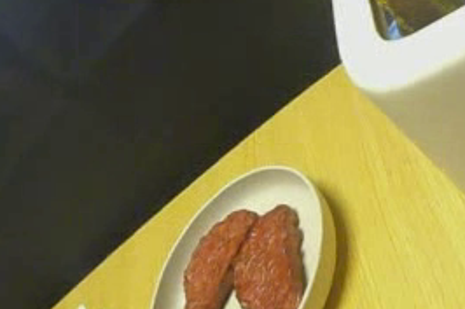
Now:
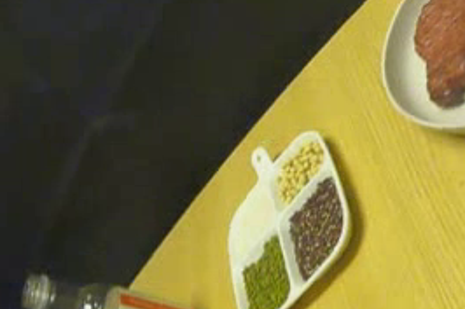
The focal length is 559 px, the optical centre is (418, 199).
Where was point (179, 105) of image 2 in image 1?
[31, 239]
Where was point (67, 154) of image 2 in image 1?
out of view
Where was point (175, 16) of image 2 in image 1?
[26, 169]
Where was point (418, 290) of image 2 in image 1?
out of view
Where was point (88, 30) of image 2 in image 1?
out of view
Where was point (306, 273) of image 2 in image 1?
out of view
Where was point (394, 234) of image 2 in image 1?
out of view
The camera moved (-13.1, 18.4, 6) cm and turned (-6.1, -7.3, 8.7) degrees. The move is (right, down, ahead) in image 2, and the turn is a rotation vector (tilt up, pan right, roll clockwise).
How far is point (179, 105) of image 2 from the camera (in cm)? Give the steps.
In image 1: (31, 239)
Lens distortion: too large to triangulate
Estimated depth ≈ 59.9 cm
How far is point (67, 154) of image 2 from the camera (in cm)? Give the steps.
In image 1: out of view, so can't triangulate
Estimated depth ≈ 58.7 cm
